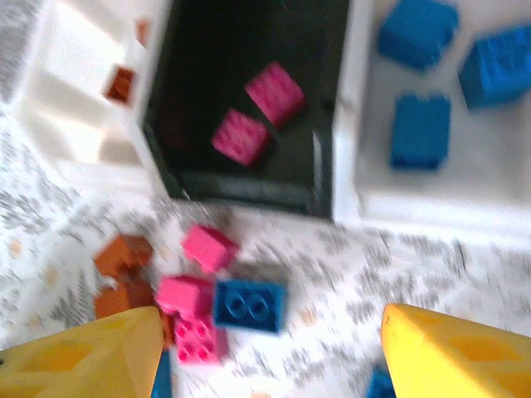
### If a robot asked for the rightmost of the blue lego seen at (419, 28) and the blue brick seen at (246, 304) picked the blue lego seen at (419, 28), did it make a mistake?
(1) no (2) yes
1

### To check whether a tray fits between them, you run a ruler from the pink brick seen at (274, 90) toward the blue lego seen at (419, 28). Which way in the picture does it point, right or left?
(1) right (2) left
1

